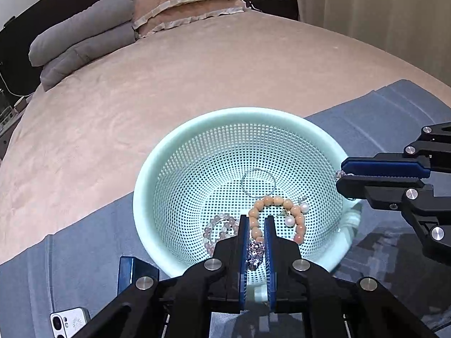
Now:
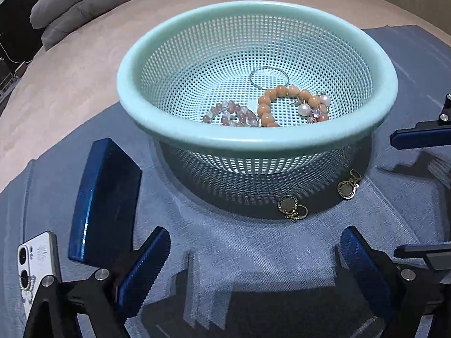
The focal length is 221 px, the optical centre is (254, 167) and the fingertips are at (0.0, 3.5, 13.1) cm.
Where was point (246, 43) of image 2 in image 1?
[237, 144]
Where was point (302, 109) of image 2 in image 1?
[286, 221]
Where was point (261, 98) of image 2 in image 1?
[250, 211]
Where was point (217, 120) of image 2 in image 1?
[215, 231]
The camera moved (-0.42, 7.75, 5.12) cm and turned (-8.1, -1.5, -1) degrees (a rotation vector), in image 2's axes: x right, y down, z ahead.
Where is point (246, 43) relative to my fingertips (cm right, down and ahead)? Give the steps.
In image 1: (237, 144)
Lens distortion: too large to triangulate
Estimated depth: about 22.5 cm
Right of the camera: about -1.0 cm
Down from the camera: about -14.4 cm
From the fingertips = (right, down, depth) - fingertips = (-1.0, -14.4, 22.5) - (0.0, 3.5, 13.1) = (-1.0, -17.9, 9.4) cm
Between the fingers? no
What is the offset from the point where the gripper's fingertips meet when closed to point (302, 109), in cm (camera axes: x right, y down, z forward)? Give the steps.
In image 1: (286, 221)
Lens distortion: small
Without the rotation = (286, 221) rotated by (8.1, 1.5, 1) degrees = (290, 190)
Shift in y = 190 - 109 = 81 px
Pixels from centre = 190 - 167 = 23 px
Depth = (focal length * move down - pixels from centre * move ahead) / shift = (221 * 7.75 - 23 * 5.12) / 81 = (1712.75 - 117.76) / 81 = 1594.99 / 81 = 19.7 cm
Right of the camera: about 4.4 cm
Down from the camera: about -5.4 cm
From the fingertips = (right, down, depth) - fingertips = (4.4, -5.4, 19.7) - (0.0, 3.5, 13.1) = (4.4, -8.9, 6.6) cm
Between the fingers? no
